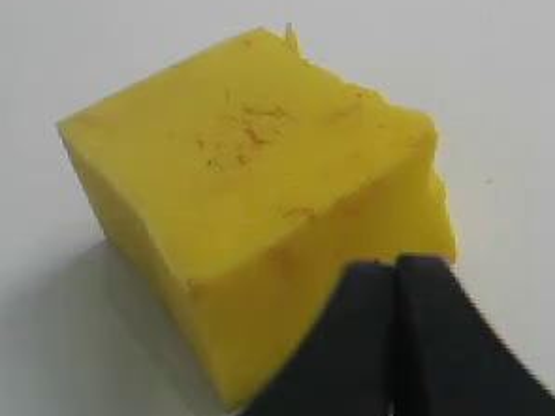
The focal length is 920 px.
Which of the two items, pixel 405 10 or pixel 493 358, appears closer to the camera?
pixel 493 358

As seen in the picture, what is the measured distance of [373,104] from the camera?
13.21 inches

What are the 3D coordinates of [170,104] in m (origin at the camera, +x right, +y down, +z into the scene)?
(-0.042, -0.041, 0.368)

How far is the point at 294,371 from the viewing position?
91 millimetres

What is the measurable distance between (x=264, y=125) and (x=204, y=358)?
3.35 inches

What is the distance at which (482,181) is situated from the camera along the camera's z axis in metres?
0.39

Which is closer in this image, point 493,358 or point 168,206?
point 493,358

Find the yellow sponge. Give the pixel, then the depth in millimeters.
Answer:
[260, 198], 311 millimeters

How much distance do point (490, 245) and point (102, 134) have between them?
0.15 m

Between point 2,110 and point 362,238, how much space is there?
0.944ft

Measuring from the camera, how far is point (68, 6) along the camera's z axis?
24.30 inches

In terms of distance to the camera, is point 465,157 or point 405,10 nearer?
point 465,157

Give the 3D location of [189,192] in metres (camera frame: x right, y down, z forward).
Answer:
(-0.030, -0.005, 0.323)

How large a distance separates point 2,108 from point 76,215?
0.12 meters

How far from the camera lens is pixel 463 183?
0.39 metres

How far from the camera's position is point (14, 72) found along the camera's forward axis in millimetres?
563

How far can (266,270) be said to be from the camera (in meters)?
0.30

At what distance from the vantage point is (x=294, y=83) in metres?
0.36
